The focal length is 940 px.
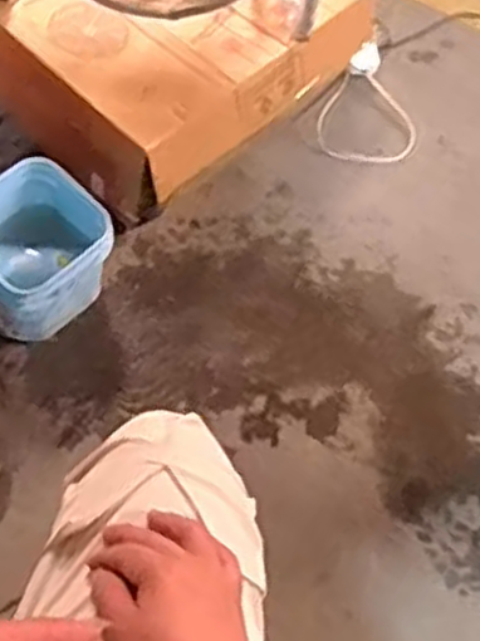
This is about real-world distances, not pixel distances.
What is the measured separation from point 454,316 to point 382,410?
228 millimetres

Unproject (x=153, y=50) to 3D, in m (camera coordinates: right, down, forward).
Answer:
(-0.144, -0.454, 1.539)

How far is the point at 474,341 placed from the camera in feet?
5.45

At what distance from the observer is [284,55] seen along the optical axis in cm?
163.7

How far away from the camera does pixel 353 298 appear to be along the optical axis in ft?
5.48

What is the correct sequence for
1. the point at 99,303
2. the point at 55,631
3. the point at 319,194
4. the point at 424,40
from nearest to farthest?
the point at 55,631 < the point at 99,303 < the point at 319,194 < the point at 424,40

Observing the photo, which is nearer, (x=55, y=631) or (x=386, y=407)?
(x=55, y=631)

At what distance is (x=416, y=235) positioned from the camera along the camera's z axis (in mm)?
1744

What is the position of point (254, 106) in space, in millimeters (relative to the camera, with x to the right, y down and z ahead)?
(26, -375, 1618)

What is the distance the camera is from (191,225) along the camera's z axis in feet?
5.53

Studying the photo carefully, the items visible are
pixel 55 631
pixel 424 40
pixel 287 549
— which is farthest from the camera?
pixel 424 40

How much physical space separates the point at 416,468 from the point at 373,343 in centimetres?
22.5

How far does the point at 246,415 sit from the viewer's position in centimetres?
155.2

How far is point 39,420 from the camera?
4.815 feet

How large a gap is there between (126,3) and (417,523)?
1.01 m

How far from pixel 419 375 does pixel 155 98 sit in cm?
63.5

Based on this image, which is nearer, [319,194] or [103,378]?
[103,378]

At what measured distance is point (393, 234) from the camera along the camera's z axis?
1.74 metres

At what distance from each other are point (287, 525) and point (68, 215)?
59.8cm

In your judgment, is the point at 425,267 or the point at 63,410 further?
the point at 425,267

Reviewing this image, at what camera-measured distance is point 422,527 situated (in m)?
1.49

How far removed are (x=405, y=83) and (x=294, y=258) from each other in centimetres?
48.7

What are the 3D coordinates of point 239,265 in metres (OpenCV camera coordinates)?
(-0.002, -0.098, 1.669)
